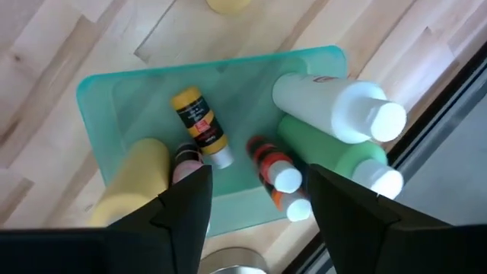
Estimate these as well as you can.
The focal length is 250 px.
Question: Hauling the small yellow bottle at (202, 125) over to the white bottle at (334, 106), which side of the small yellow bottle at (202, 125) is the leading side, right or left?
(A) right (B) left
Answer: A

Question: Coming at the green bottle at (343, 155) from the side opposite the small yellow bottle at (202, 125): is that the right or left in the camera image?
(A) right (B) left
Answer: A

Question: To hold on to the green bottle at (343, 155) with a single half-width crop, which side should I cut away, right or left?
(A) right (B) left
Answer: B

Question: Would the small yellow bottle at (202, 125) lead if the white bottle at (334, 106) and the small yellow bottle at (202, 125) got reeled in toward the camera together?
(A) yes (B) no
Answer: B

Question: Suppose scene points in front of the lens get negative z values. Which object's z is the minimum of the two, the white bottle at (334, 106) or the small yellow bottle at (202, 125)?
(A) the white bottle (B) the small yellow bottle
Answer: B

